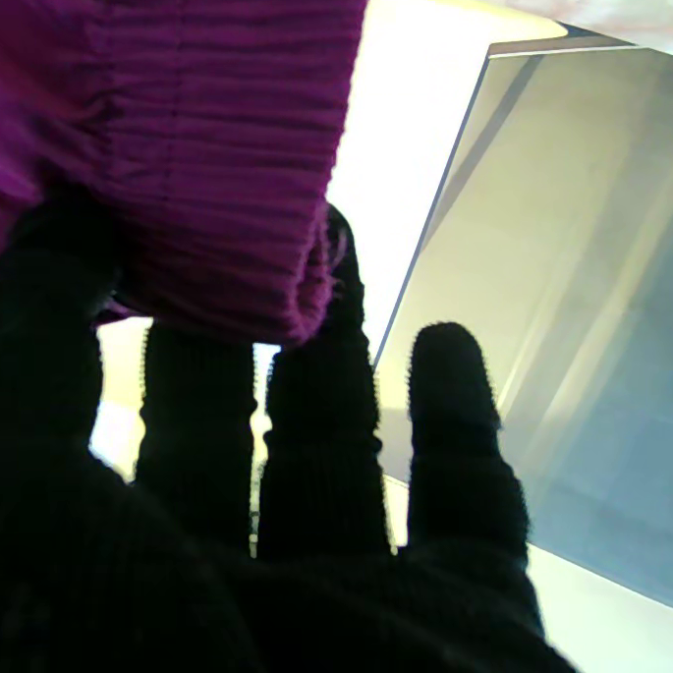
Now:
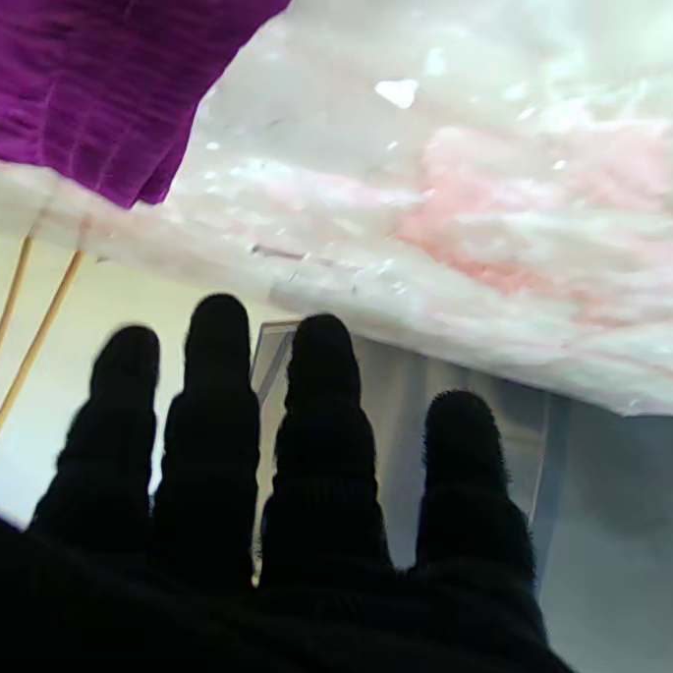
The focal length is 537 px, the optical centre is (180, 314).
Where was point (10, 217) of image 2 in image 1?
out of view
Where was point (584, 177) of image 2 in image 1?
out of view
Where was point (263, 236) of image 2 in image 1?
out of view
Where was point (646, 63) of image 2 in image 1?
out of view
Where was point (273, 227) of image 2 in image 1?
out of view
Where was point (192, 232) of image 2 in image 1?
out of view
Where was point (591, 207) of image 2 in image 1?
out of view
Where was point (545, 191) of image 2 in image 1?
out of view
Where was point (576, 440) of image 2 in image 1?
out of view
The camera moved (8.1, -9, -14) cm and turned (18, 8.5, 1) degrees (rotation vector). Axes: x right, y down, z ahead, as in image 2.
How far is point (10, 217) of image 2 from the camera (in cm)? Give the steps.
Same point in image 1: out of view, so can't triangulate
Estimated depth ≈ 57.5 cm
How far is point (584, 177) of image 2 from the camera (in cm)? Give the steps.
Same point in image 1: out of view, so can't triangulate
Estimated depth ≈ 18.6 cm
